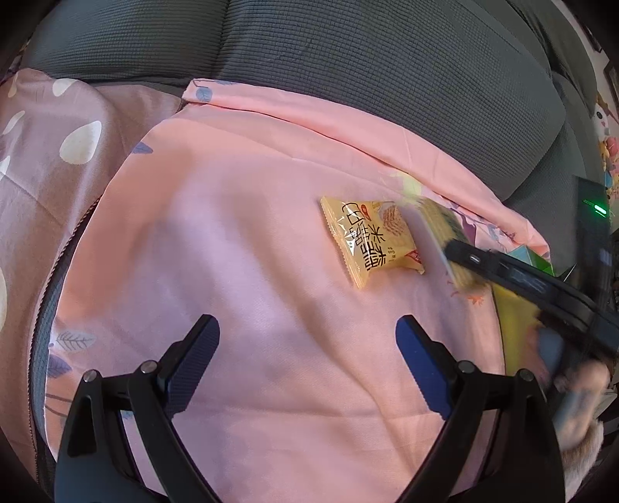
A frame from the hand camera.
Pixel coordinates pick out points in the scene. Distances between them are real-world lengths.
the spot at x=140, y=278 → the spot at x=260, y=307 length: 86 millimetres.
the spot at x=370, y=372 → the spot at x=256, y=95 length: 329 millimetres.
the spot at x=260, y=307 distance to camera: 151 millimetres.
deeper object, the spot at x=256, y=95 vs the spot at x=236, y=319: The spot at x=256, y=95.
